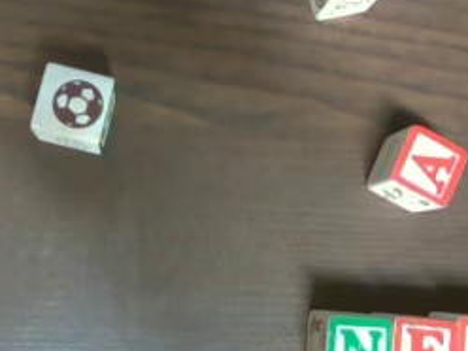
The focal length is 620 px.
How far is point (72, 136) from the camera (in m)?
0.261
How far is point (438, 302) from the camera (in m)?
0.302
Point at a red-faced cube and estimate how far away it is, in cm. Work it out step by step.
Location: (414, 180)
Edges: (400, 207), (436, 134)
Apparent span = sqrt((436 - 400)^2 + (207 - 134)^2) = 81 px
True span: about 3.9 cm
Depth = focal length * true span / apparent span = 620 * 3.9 / 81 = 29.9 cm
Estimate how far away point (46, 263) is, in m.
0.283
